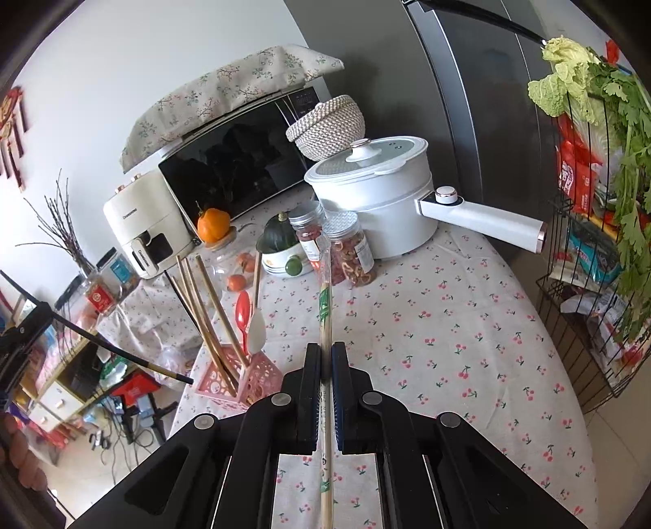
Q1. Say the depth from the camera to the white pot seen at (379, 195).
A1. 14.0 inches.

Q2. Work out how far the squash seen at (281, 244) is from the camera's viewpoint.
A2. 19.5 inches.

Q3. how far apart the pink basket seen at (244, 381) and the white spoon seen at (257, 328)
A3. 2.3 inches.

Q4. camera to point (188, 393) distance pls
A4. 15.1 inches.

